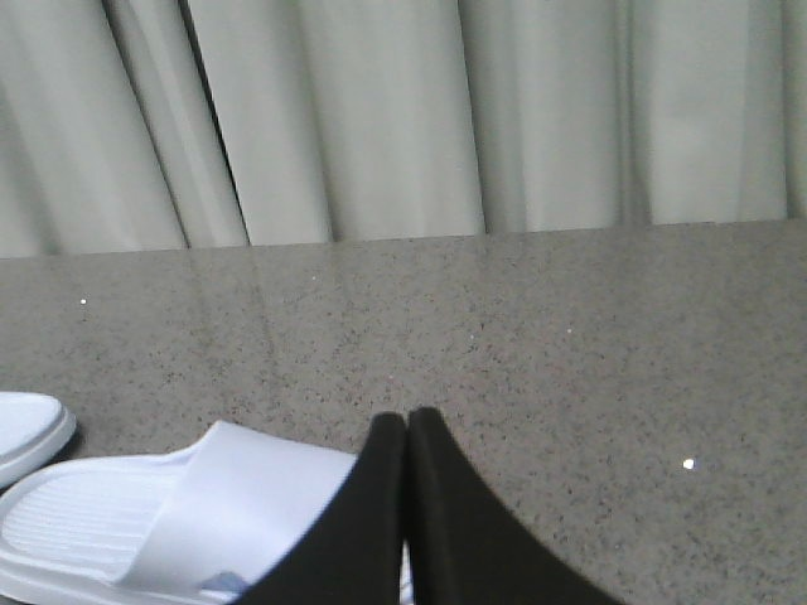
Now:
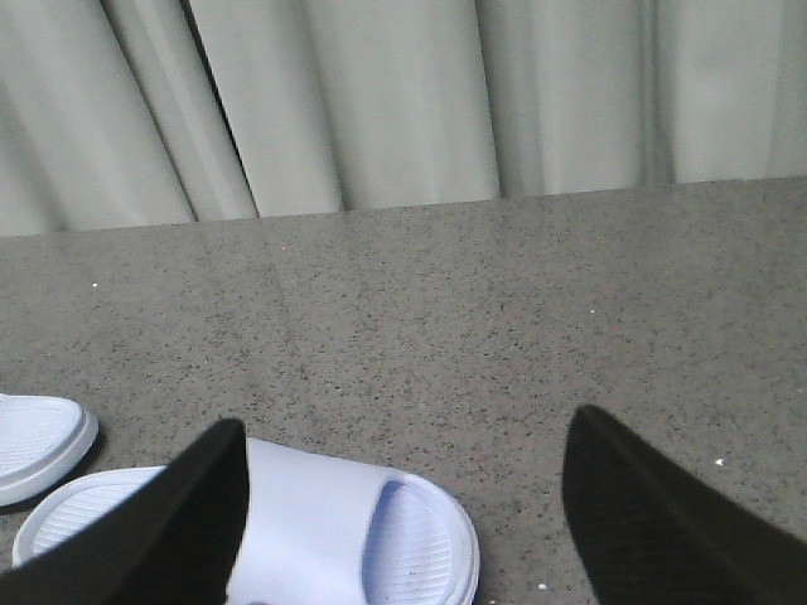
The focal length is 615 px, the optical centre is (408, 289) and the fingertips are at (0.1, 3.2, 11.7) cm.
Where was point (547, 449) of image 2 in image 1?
[522, 451]
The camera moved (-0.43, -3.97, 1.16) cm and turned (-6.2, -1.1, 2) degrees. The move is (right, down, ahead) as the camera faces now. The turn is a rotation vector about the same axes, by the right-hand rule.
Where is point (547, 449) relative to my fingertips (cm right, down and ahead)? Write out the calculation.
Same point in image 1: (522, 451)
Lens distortion: small
Without the rotation = (522, 451) rotated by (6.2, 1.1, -2) degrees = (536, 378)
Disparity in y = 378 - 449 = -71 px
Pixels from centre = 378 - 289 = 89 px
Depth = (focal length · move down - pixels from centre · move ahead) / disparity = (615 · (-3.97) - 89 · 1.16) / (-71) = (-2441.55 - 103.24) / (-71) = -2544.79 / (-71) = 35.8 cm
Right of the camera = (x - centre x) · depth / focal length = (547 - 408) · 35.8 / 615 = 8.1 cm
Down from the camera = (y - centre y) · depth / focal length = (449 - 289) · 35.8 / 615 = 9.3 cm
From the fingertips = (right, down, depth) - fingertips = (8.1, 9.3, 35.8) - (0.1, 3.2, 11.7) = (8.0, 6.1, 24.1) cm
If I closed now, would that point be between the fingertips? no
